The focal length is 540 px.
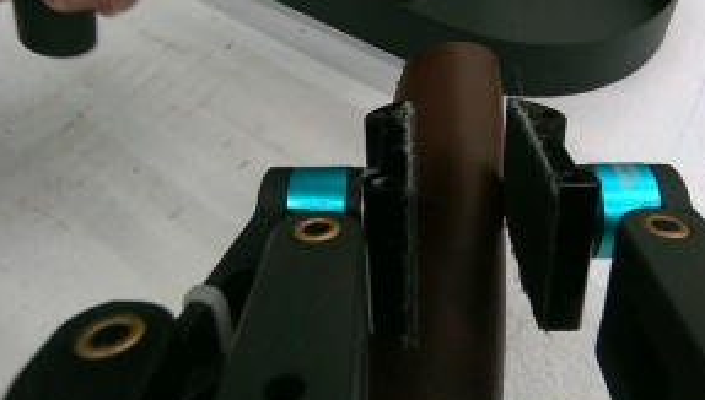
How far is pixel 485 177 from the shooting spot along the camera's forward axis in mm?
113

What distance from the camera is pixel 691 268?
61 millimetres

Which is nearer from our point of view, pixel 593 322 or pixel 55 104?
pixel 593 322

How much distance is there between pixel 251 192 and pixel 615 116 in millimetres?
156

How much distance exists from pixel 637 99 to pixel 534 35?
0.06 meters

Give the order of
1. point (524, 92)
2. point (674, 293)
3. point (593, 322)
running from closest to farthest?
point (674, 293)
point (593, 322)
point (524, 92)

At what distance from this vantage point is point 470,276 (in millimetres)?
100

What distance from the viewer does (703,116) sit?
21.2cm

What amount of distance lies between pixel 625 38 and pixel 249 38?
0.588 feet

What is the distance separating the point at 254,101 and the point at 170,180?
51mm

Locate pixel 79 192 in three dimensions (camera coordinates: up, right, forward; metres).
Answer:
(0.003, -0.107, 0.227)

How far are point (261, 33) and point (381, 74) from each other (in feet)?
0.23

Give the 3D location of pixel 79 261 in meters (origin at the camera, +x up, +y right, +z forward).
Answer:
(-0.022, -0.097, 0.206)

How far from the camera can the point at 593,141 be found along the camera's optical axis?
0.692 ft

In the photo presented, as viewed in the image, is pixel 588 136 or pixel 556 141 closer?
pixel 556 141

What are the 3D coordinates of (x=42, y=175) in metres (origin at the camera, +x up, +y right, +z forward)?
(0.011, -0.126, 0.234)

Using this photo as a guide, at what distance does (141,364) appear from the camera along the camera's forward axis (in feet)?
0.18

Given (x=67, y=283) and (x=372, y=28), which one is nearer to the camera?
(x=67, y=283)

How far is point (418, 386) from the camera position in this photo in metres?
0.09

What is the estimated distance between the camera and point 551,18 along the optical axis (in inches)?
10.24

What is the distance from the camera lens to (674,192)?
0.08 meters

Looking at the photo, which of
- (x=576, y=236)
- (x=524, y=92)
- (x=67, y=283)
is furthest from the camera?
(x=524, y=92)
